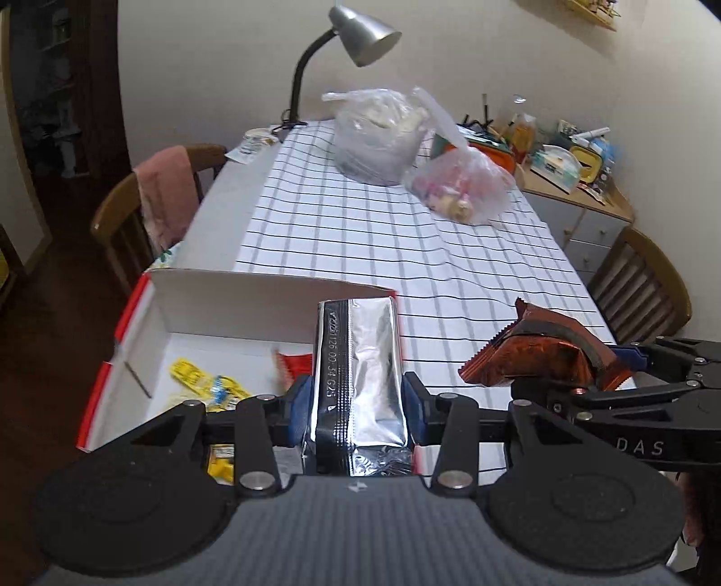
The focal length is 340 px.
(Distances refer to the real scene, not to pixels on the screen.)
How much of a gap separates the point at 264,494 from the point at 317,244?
0.518 metres

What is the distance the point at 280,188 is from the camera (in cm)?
65.4

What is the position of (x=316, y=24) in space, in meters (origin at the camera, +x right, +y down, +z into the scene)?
(-0.118, -0.800, 0.730)

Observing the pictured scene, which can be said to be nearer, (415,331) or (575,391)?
(575,391)

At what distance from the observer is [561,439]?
0.240 feet

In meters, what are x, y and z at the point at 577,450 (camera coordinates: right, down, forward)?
(0.052, 0.035, 0.060)

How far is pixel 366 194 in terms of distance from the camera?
0.690 meters

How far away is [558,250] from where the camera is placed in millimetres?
677

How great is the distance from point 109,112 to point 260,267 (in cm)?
258.7

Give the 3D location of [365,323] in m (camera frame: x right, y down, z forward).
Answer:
(0.004, 0.010, 0.149)

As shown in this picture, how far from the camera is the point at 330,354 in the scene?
0.461ft

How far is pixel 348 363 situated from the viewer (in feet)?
0.449

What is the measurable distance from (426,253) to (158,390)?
0.469 meters

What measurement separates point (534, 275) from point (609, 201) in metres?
0.785

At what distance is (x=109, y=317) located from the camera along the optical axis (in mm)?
1186

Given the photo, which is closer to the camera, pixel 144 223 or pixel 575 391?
pixel 575 391

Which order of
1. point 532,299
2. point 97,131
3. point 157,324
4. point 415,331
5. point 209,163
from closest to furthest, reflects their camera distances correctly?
point 157,324 < point 415,331 < point 532,299 < point 209,163 < point 97,131

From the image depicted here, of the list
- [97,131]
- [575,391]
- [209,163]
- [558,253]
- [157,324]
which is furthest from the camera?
[97,131]

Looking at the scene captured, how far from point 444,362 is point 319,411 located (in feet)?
1.099

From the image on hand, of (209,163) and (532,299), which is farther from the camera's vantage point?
(209,163)

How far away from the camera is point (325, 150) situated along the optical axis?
0.807 m

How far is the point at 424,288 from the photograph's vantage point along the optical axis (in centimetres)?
52.0

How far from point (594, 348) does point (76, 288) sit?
1.875m
